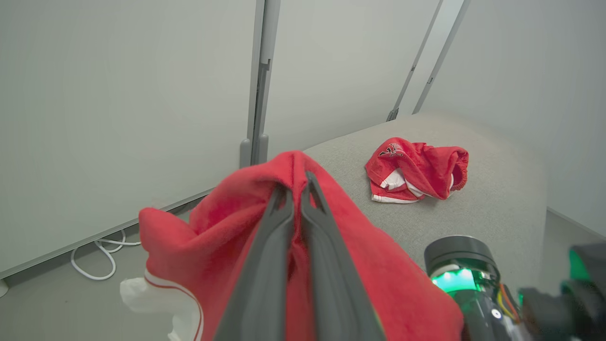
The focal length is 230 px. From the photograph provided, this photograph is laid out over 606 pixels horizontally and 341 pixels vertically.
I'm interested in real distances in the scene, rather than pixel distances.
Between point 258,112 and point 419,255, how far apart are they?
0.610 metres

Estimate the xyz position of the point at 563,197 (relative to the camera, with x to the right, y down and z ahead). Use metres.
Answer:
(1.238, 0.161, 1.040)

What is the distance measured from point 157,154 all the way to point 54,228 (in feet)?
0.916

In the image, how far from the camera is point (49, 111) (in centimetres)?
40.1

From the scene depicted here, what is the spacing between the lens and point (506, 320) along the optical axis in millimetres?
112

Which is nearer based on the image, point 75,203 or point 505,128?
point 75,203

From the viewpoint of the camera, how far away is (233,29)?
22.42 inches

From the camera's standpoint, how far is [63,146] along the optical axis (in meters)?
0.443

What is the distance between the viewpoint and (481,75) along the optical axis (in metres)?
1.157

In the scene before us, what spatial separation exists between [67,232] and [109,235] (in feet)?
0.454

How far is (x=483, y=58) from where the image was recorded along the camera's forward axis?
1132 millimetres

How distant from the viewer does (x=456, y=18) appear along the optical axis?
1176 mm

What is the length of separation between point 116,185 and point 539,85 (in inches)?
64.52

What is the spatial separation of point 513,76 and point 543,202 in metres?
0.782

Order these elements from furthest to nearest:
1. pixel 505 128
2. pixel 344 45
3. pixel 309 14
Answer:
pixel 505 128 → pixel 344 45 → pixel 309 14

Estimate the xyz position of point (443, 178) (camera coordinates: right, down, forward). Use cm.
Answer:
(26.2, 2.9, 43.1)

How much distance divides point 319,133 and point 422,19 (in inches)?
31.73

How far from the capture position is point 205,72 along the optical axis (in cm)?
57.5

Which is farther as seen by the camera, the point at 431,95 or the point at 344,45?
the point at 431,95

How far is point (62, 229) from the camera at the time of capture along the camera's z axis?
1.683ft

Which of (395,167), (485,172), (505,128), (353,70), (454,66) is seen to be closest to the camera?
(395,167)

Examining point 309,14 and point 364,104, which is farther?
point 364,104

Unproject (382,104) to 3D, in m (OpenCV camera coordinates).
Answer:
(0.480, -0.356, 1.399)
